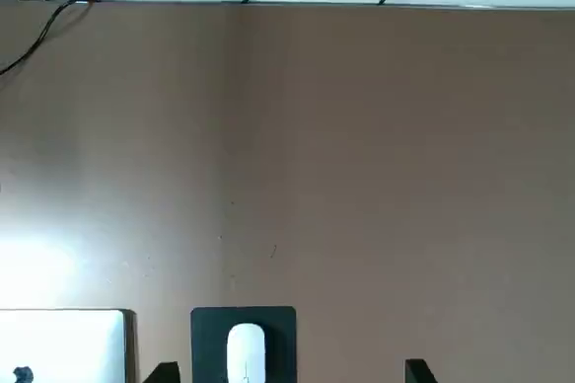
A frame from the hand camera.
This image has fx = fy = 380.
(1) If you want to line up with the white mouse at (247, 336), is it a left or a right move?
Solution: Left
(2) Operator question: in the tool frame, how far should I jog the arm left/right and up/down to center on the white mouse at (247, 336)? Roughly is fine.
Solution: Left by 10 cm and down by 15 cm
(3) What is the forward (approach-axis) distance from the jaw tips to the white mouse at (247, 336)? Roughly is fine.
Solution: ~40 cm
